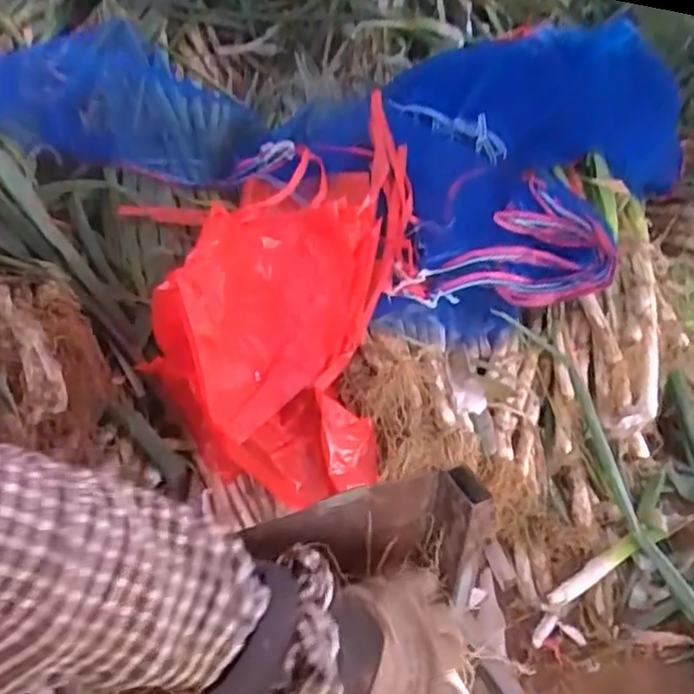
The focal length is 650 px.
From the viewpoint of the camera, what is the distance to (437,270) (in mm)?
902

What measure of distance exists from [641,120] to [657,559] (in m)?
0.67

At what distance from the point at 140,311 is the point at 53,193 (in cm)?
22.4

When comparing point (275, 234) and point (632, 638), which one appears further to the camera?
point (275, 234)

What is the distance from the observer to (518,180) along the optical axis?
1.03 m

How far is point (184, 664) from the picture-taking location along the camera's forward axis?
0.924 feet

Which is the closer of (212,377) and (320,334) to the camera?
(212,377)

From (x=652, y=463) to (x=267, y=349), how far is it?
1.814 ft

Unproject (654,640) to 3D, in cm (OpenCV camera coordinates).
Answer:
(36.5, 34.9, 76.9)

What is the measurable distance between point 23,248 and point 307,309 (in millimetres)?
356

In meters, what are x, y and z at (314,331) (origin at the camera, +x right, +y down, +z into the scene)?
(-0.043, -0.020, 0.862)

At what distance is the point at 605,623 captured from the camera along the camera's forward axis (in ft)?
2.56

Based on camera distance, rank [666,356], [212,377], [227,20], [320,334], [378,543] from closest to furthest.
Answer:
[378,543] → [212,377] → [320,334] → [666,356] → [227,20]

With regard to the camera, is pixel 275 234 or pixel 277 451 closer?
pixel 277 451

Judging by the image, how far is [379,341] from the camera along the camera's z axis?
31.53 inches

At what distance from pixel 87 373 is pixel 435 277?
0.47 meters

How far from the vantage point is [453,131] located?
106.1 cm

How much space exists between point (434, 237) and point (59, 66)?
677 millimetres

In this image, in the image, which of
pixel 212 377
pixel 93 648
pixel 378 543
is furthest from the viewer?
pixel 212 377

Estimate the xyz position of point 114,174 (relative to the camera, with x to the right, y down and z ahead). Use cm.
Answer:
(-32.2, -23.8, 89.4)

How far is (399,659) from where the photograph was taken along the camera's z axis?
36.6 cm

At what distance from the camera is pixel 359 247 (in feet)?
2.90

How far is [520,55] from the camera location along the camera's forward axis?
1.12 m
